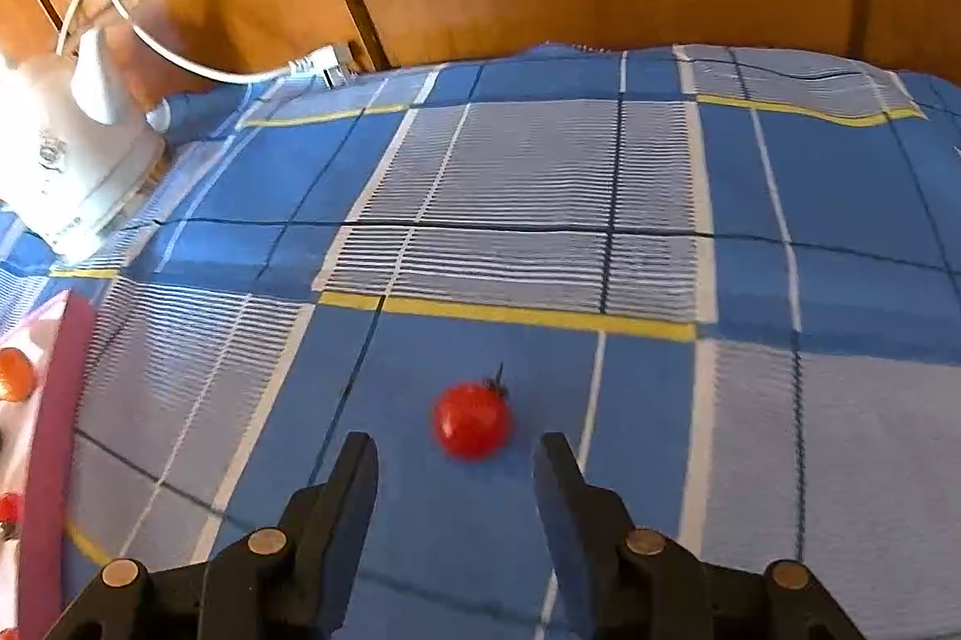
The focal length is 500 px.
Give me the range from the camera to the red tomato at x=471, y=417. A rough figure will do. 0.16 m
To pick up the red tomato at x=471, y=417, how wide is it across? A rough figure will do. 0.03 m
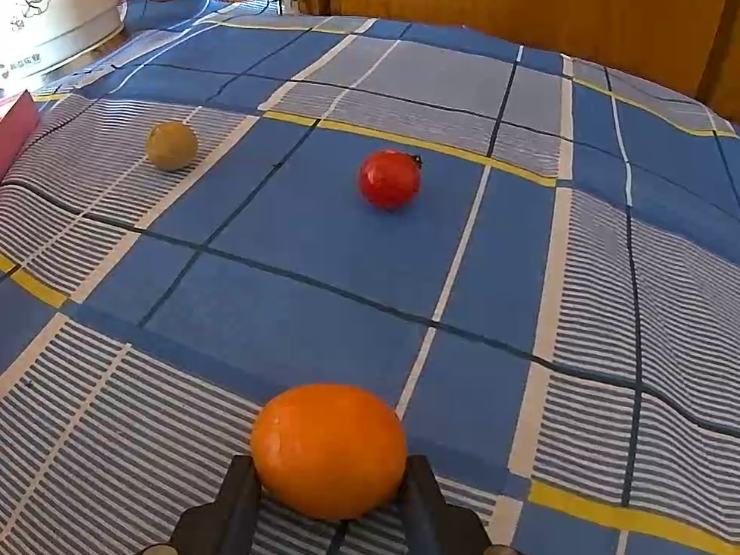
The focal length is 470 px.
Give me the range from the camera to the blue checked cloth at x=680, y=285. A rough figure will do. 0.16 m
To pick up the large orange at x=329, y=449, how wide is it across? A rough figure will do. 0.04 m
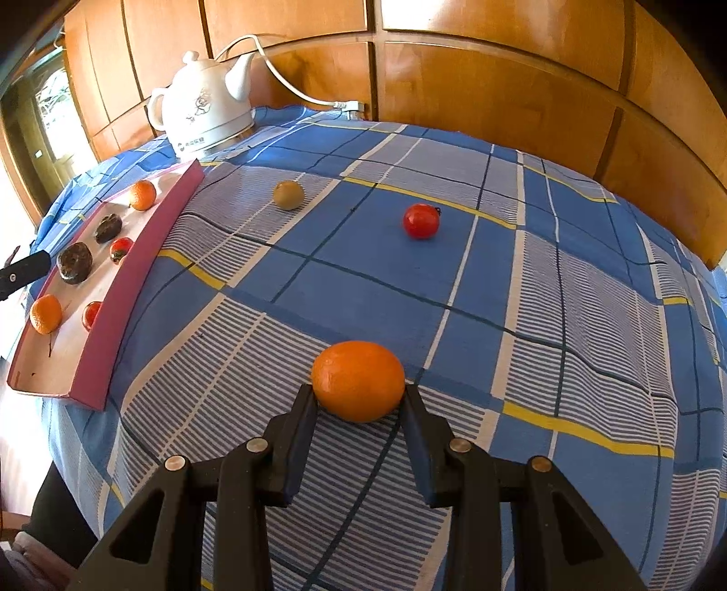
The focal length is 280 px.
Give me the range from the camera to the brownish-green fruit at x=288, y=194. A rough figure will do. 0.20 m
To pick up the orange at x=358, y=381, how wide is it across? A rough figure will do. 0.04 m
